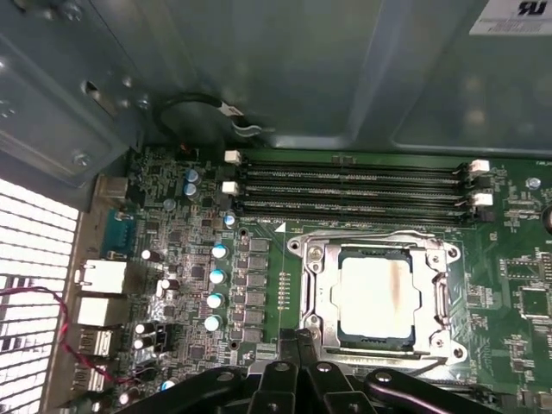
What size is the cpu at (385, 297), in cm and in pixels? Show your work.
Real span ≈ 4.9 cm
Opposite edges: (332, 297), (419, 297)
Span in the image = 419 - 332 = 87 px
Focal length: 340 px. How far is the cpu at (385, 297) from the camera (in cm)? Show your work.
Depth = focal length × real span / span in the image = 340 × 4.9 / 87 = 19.1 cm
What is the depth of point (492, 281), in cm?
19.8
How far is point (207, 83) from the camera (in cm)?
16.7
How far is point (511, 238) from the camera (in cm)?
20.3
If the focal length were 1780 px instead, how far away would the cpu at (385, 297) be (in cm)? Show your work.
Depth = focal length × real span / span in the image = 1780 × 4.9 / 87 = 100.3 cm
